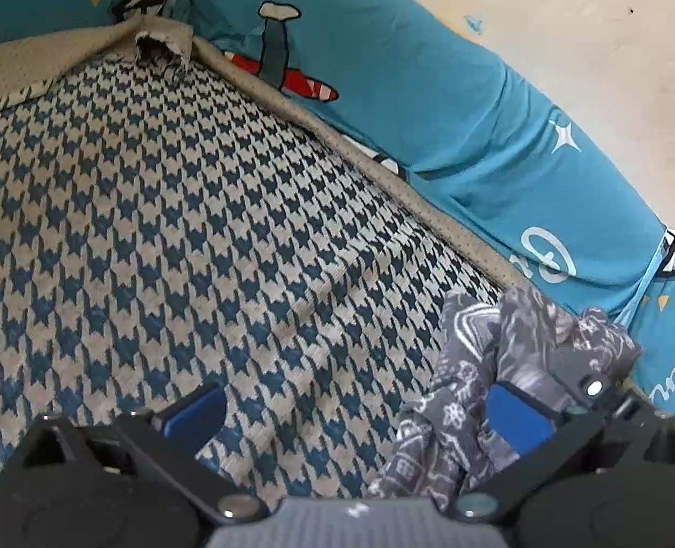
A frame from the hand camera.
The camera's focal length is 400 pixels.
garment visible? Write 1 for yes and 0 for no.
1

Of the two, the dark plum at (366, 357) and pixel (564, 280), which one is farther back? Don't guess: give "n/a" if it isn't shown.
n/a

